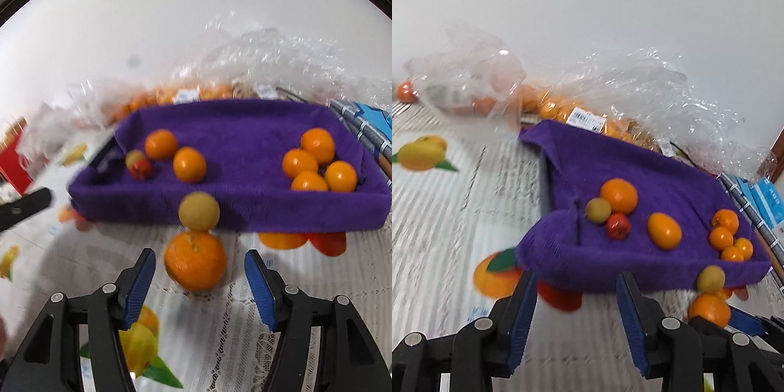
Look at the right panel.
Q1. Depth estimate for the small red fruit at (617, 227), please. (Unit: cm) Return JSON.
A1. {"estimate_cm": 21.9}

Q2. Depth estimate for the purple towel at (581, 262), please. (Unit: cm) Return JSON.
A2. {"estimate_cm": 16.2}

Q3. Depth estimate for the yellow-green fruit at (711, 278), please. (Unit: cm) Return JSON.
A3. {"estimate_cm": 19.1}

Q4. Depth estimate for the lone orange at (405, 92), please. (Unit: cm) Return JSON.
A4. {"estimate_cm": 26.3}

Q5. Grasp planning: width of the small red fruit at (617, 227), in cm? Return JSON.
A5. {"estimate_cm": 2.4}

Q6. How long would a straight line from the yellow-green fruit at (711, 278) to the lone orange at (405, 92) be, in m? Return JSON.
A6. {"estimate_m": 0.462}

